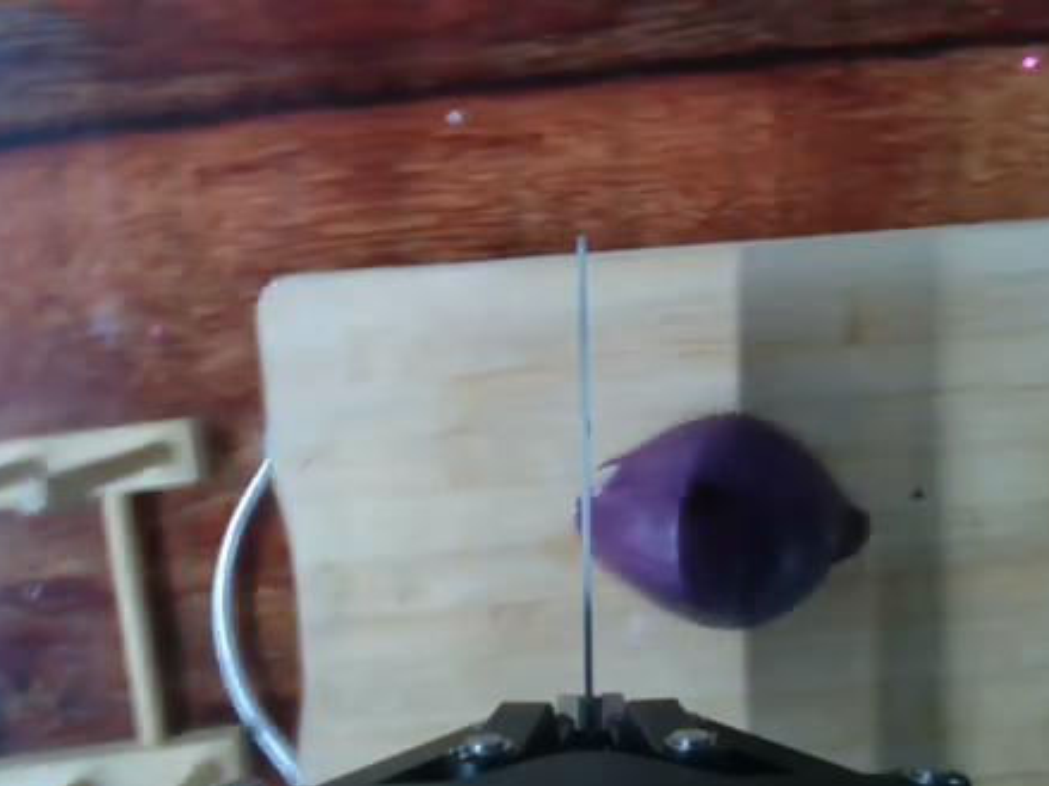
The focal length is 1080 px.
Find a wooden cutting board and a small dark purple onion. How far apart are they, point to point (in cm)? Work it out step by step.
Wooden cutting board: pixel (988, 359), depth ≈ 37.8 cm
Small dark purple onion: pixel (727, 524), depth ≈ 34.7 cm
Gap in the image plane ≈ 10.9 cm
Depth gap = 37.8 − 34.7 = 3.1 cm
Straight-line distance = √(gap in the image plane² + depth gap²) = √(10.9² + 3.1²) = 11.3 cm
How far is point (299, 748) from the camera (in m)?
0.379
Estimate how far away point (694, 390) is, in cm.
37.4
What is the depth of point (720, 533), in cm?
34.7
